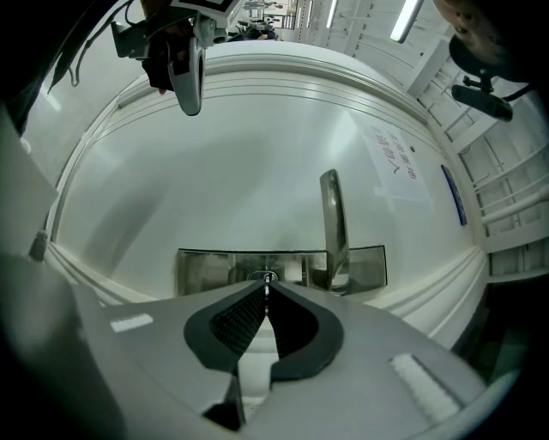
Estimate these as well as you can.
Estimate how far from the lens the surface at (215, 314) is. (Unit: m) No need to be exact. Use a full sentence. The distance from the camera to the surface at (215, 314) is 0.05 m.
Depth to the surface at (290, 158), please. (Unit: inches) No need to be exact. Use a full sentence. Relative to the camera, the surface at (290, 158) sits at a depth of 9 in.
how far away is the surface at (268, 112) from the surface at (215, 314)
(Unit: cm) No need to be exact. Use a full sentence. In the real scene, the surface at (215, 314) and the surface at (268, 112) are separated by 38 cm, point to point.
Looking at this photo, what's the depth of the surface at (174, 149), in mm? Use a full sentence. In camera coordinates, the surface at (174, 149) has a depth of 220 mm.
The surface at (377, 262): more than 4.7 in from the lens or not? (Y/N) Y
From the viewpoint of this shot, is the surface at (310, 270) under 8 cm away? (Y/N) N
